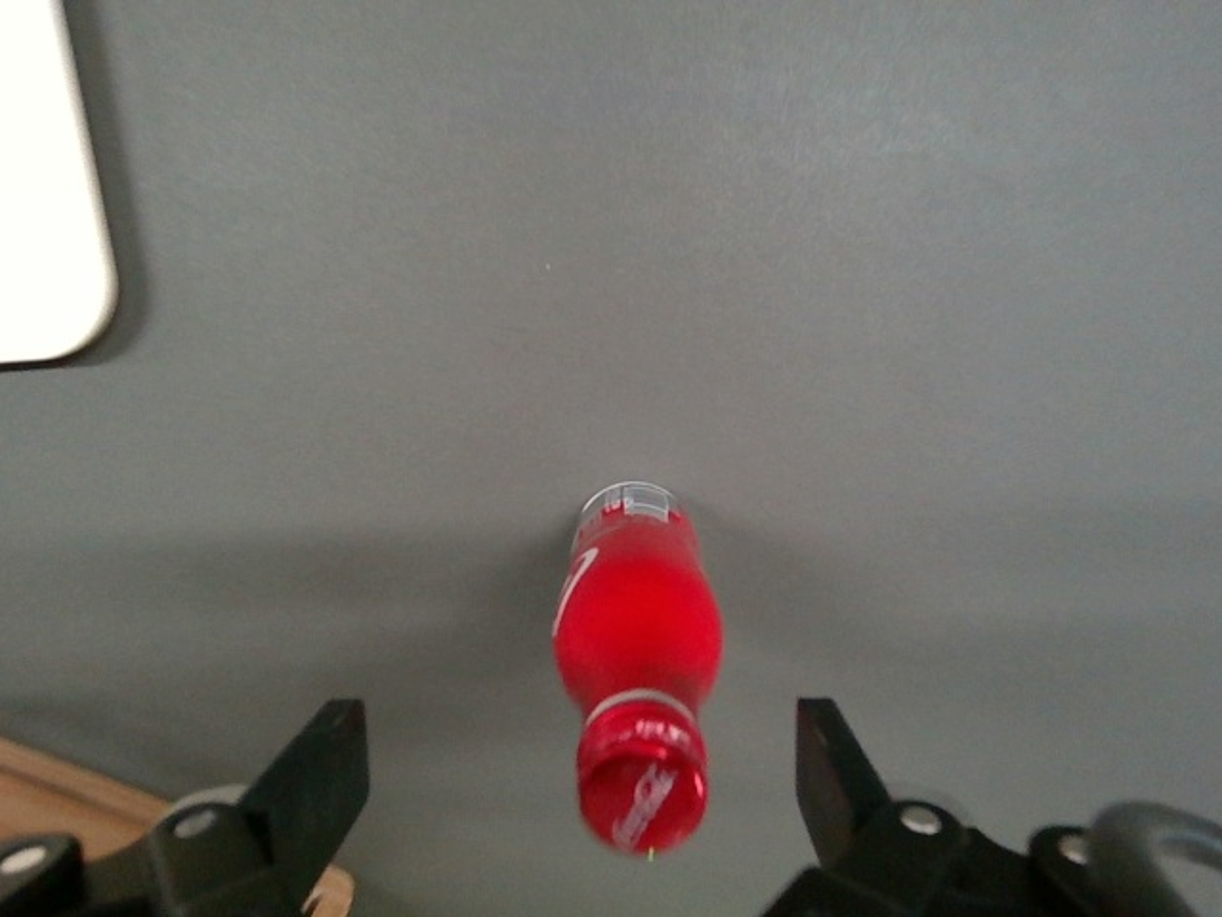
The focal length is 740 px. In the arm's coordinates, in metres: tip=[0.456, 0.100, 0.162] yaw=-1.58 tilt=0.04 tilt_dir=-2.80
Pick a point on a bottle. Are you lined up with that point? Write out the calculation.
Bottle: pixel (638, 621)
Spot straight below the gripper: (581, 633)
Error right in the picture ≈ 0.015 m
Error up in the picture ≈ 0.003 m
Picture right, in the arm's axes = (cos(yaw), sin(yaw)) = (cos(-1.58), sin(-1.58)) = (-0.009, -1.000)
Picture up, in the arm's axes = (-sin(yaw), cos(yaw)) = (1.000, -0.009)
Move = error right × picture right + error up × picture up = 0.015 × (-0.009, -1.000) + 0.003 × (1.000, -0.009) = (0.003, -0.015) m
New position = tip + move = (0.456, 0.100) + (0.003, -0.015) = (0.459, 0.085) m
Distance to move = √(0.003² + (-0.015)²) = 0.015 m
Lined up (within 0.02 m)? 0.015 < 0.02, so yes
